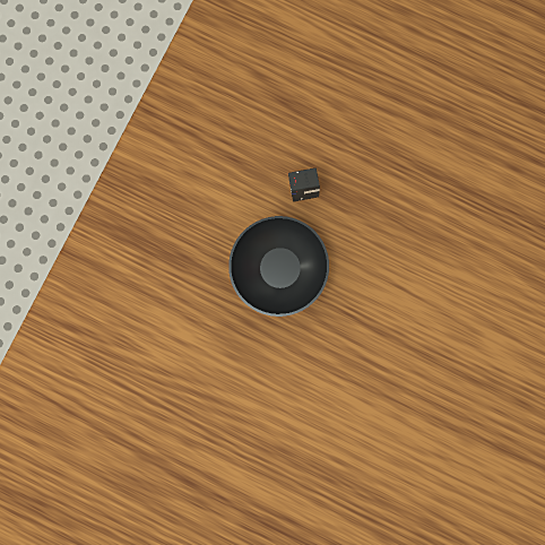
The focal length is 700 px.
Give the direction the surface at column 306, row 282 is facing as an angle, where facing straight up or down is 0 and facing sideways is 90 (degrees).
38
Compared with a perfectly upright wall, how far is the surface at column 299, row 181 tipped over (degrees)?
90
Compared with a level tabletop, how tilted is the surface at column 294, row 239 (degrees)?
39
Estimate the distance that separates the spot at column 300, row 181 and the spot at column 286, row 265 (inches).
4.5
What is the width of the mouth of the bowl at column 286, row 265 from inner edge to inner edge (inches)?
4.3
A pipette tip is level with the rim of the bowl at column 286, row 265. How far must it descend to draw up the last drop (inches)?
1.4
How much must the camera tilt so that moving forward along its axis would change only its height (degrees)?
5
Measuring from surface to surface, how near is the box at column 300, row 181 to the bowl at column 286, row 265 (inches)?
0.9
